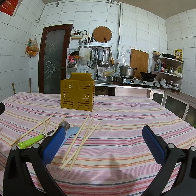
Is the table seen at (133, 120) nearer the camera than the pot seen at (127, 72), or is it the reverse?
The table.

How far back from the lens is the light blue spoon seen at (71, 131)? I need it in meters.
0.254 meters.

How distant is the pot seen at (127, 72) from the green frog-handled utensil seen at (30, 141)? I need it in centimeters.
140.6 centimeters.

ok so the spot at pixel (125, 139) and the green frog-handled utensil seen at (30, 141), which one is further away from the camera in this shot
The spot at pixel (125, 139).

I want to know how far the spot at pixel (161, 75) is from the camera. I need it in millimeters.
1705 millimeters.

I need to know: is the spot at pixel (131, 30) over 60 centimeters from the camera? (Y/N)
Y.

